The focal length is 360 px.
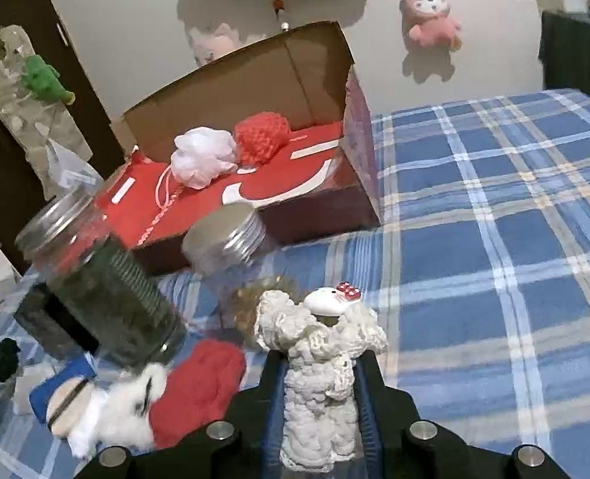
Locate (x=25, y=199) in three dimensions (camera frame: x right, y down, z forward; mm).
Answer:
(-989, -171, 1033)

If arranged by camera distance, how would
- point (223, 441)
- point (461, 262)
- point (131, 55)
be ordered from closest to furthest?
point (223, 441) < point (461, 262) < point (131, 55)

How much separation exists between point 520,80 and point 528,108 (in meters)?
1.01

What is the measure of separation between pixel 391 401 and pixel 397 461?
2.1cm

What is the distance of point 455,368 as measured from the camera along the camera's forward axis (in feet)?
0.47

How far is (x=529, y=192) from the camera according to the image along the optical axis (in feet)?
0.71

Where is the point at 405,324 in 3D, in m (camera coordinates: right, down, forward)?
(0.057, 0.044, 0.175)

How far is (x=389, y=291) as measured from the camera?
0.648 feet

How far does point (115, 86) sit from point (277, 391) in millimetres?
1697

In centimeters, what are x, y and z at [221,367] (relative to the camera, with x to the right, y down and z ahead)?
(-3.9, 6.5, 17.3)

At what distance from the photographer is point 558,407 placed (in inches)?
4.11

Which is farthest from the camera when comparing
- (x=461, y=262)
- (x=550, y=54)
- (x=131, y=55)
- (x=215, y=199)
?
(x=131, y=55)

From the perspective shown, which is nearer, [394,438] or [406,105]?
[394,438]

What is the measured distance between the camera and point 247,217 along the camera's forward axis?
16.6 cm

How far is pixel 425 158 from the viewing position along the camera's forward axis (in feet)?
1.00

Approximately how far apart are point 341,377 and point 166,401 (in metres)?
0.10

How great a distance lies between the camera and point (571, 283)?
0.14 m

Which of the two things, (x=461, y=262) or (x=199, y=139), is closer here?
(x=461, y=262)

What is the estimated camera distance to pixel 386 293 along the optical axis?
0.648 ft

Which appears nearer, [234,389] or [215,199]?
[234,389]

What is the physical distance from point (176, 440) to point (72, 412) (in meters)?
0.12

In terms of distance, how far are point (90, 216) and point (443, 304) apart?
202 mm

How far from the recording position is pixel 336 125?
1.479ft
